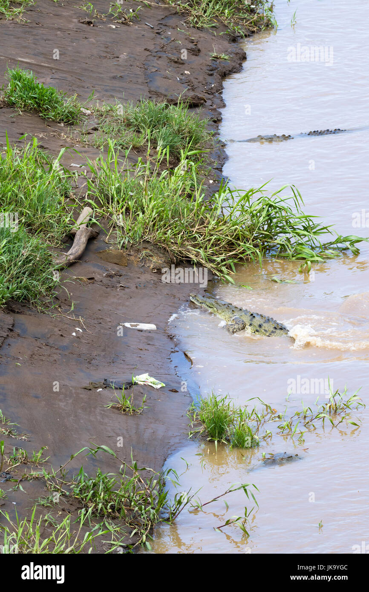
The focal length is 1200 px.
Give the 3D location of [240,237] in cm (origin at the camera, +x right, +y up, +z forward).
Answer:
(62, 64, 1325)

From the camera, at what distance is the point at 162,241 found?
1262 centimetres

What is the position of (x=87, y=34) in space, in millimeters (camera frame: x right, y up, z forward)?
(-1647, 4469, 20422)

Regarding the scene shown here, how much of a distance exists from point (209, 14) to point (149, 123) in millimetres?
9392

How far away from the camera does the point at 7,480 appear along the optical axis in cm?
643

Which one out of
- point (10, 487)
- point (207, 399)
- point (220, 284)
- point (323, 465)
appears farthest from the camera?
point (220, 284)

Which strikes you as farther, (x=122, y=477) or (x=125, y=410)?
(x=125, y=410)

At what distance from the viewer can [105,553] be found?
6.11 metres

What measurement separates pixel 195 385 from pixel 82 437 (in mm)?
2186

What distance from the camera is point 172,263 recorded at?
1269cm

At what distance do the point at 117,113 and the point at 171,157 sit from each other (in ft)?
3.36

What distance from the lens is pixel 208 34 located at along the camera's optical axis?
24203 millimetres

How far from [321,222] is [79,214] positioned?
343 cm

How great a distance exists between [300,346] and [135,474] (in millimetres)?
3779

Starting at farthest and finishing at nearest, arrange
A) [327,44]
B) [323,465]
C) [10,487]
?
1. [327,44]
2. [323,465]
3. [10,487]

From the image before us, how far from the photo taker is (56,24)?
20094 millimetres

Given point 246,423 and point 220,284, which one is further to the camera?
point 220,284

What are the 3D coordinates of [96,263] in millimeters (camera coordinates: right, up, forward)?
(-862, 321, 11773)

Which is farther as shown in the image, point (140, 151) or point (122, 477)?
point (140, 151)

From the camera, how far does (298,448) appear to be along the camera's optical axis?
8.04 metres

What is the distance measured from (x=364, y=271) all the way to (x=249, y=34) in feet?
48.1

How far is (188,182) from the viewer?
14.1 metres

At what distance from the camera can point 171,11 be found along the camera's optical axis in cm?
2380
